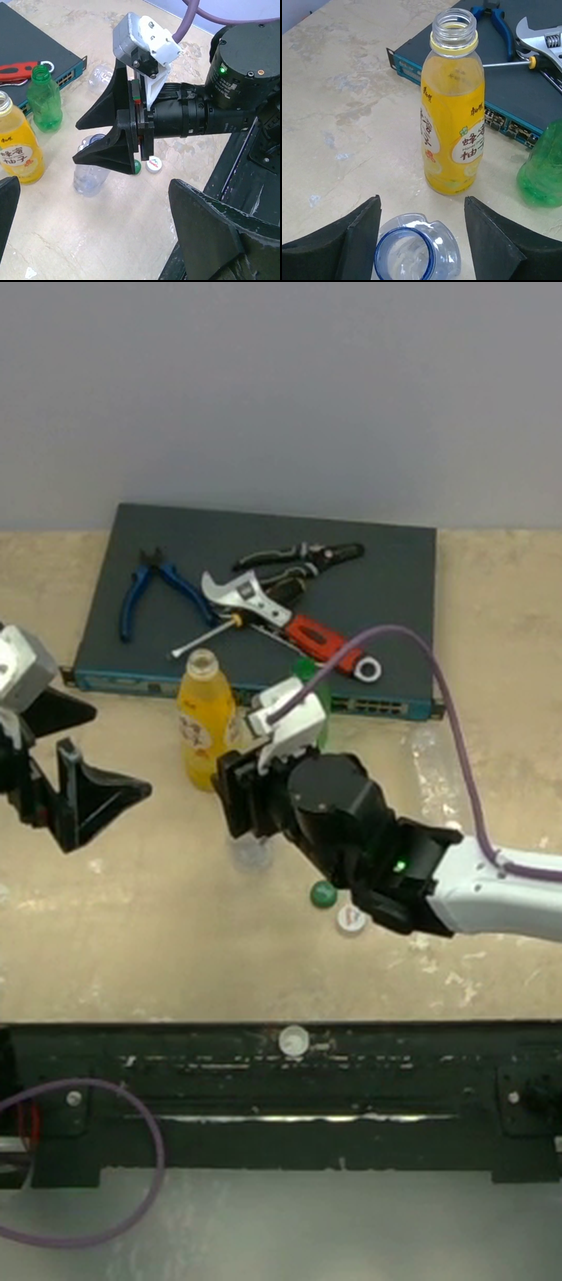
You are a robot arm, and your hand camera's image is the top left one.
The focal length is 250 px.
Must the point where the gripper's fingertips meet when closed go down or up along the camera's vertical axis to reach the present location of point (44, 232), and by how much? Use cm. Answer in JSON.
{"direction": "down", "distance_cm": 13.5}

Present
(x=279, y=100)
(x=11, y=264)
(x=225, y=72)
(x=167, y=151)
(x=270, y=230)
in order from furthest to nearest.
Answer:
1. (x=167, y=151)
2. (x=11, y=264)
3. (x=279, y=100)
4. (x=225, y=72)
5. (x=270, y=230)

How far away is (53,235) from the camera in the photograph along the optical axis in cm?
41.8

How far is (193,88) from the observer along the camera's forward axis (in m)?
0.27

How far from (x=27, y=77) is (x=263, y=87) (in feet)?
1.46

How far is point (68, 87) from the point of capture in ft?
1.89

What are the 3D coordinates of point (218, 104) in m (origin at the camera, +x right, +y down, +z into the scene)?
(0.075, -0.034, 0.256)

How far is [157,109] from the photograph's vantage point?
0.26 meters

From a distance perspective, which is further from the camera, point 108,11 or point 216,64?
point 108,11

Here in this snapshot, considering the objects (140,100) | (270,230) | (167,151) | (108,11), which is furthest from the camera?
(108,11)

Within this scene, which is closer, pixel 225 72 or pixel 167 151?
pixel 225 72

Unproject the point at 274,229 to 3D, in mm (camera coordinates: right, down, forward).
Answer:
(41, 28, 83)

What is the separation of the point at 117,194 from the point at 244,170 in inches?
11.07

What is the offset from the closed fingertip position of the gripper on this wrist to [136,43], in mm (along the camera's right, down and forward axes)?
(24, -100, 53)

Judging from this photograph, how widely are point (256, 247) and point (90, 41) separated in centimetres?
68.2

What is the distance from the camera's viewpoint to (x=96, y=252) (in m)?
0.42

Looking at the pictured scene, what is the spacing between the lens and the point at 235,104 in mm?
245

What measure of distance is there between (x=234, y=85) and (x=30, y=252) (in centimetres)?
39.1

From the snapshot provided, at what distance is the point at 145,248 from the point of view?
0.45m

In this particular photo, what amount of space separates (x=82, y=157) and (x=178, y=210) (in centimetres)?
19.5

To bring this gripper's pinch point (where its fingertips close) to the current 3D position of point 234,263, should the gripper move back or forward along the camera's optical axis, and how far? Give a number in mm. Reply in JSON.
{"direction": "back", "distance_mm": 67}

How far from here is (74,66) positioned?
557 mm

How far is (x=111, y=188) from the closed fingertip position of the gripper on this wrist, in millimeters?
345

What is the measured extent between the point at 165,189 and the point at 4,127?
323 millimetres

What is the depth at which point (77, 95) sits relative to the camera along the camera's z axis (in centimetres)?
57.0

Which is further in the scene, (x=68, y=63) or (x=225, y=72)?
(x=68, y=63)

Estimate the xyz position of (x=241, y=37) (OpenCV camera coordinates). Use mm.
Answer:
(81, -83, 216)
